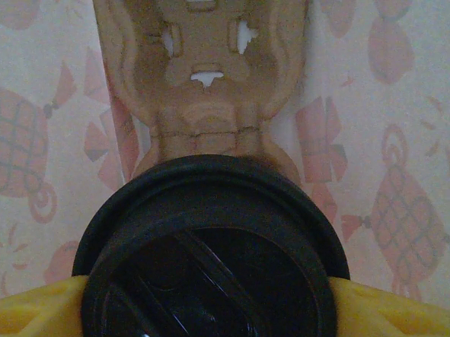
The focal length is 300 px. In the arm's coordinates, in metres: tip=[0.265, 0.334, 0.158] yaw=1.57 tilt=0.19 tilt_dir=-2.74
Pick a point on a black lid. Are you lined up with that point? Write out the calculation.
Black lid: pixel (190, 259)
Going straight down, the gripper lands at: (210, 291)
Error right in the image ≈ -0.005 m
Error up in the image ≈ 0.016 m
Image right, in the arm's axes = (cos(yaw), sin(yaw)) = (cos(1.57), sin(1.57)) = (0.001, 1.000)
Image up, in the arm's axes = (-sin(yaw), cos(yaw)) = (-1.000, 0.001)
Move = error right × image right + error up × image up = -0.005 × (0.001, 1.000) + 0.016 × (-1.000, 0.001) = (-0.016, -0.005) m
New position = tip + move = (0.265, 0.334) + (-0.016, -0.005) = (0.249, 0.329) m
Distance to move = √((-0.016)² + (-0.005)²) = 0.017 m
Lined up (within 0.02 m)? 0.017 < 0.02, so yes
